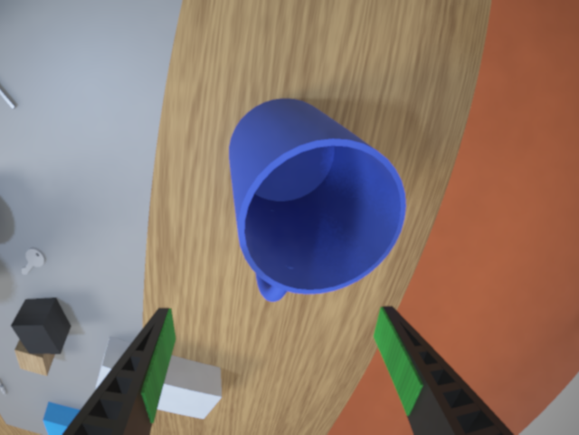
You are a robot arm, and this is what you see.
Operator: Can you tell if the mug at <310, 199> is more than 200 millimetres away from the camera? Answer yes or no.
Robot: yes
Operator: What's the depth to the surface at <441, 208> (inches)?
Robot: 45.8 inches
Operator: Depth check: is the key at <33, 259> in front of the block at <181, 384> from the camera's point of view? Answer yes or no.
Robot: yes
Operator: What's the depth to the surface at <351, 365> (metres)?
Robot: 0.415 metres
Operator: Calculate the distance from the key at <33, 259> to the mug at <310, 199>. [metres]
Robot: 0.259 metres
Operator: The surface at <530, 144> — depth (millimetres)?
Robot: 1117 millimetres
